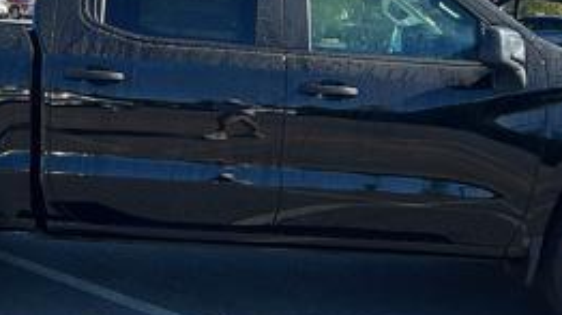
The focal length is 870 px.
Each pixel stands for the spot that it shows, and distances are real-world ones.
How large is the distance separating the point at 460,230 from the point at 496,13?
106cm

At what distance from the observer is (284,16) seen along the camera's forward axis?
4.28m

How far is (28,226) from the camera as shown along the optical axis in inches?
170

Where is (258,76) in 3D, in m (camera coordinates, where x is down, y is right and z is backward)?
(-0.39, -0.11, -4.20)

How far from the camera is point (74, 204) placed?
4253 millimetres

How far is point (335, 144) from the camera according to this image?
4252 mm

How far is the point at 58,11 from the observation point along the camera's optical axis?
13.8ft

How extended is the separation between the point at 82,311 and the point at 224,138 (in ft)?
4.10

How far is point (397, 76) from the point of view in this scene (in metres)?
4.26

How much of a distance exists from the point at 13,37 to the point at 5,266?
5.72 ft

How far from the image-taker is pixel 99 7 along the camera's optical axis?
4.25 m

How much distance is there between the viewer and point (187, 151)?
13.7 feet

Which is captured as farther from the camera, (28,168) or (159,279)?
(159,279)

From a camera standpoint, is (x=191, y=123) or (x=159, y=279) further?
(x=159, y=279)

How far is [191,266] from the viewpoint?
548 cm

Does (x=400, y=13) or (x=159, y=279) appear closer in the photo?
(x=400, y=13)

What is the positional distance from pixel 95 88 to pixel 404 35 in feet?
4.97

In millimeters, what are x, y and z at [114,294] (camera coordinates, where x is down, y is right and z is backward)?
(780, -946, -4848)

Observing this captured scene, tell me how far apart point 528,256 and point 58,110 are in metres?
2.44

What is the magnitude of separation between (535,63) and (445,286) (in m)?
1.64

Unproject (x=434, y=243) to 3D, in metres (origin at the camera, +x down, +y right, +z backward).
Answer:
(0.43, 0.76, -4.44)
